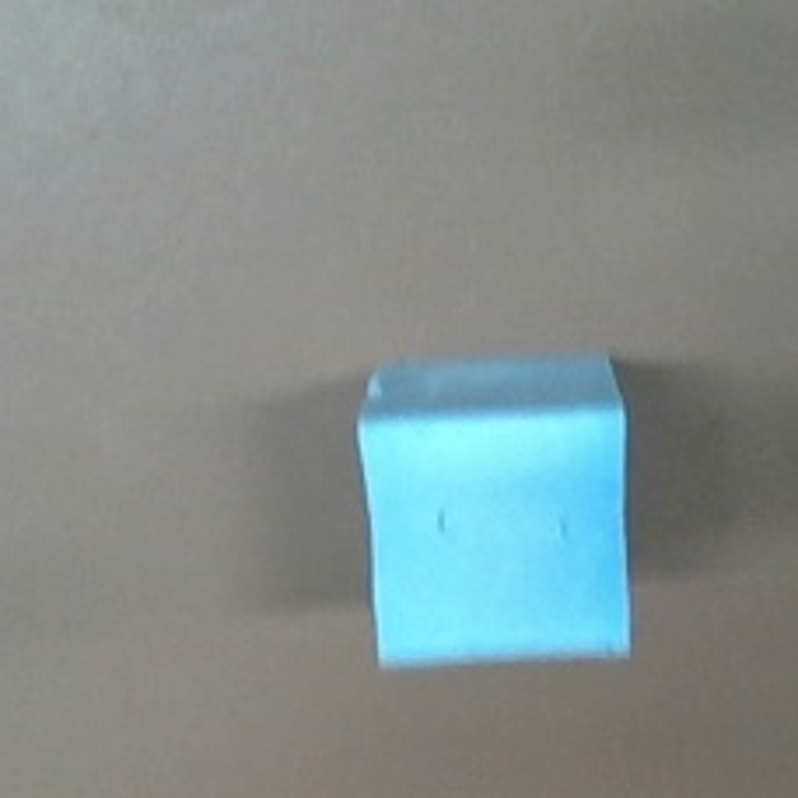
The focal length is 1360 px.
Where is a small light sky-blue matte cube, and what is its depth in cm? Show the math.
Position in the image: (495, 456)
Endpoints: (369, 517), (625, 505)
Apparent size = √((625 − 369)² + (517 − 505)²) = 256 px
Actual size ≈ 5.8 cm
Depth = focal length × actual size / apparent size = 1360 × 5.8 / 256 = 30.8 cm
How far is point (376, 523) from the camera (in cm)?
31.1
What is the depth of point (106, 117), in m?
0.34
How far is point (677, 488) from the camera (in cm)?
36.6
